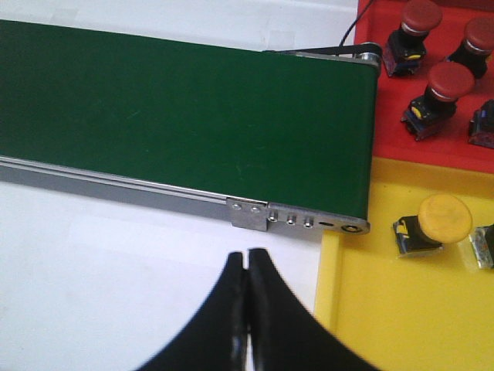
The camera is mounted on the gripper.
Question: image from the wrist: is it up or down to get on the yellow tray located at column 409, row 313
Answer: down

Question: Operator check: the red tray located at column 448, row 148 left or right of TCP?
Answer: right

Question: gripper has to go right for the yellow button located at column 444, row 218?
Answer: Yep

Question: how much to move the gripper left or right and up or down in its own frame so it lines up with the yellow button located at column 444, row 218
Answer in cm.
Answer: right by 14.3, then down by 5.6

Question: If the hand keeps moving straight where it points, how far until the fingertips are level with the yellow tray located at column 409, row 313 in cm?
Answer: 16.8

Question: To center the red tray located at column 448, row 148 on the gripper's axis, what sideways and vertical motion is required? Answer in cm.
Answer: right by 20.1, then down by 3.8

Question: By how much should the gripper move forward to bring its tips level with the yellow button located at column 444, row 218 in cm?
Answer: 15.6

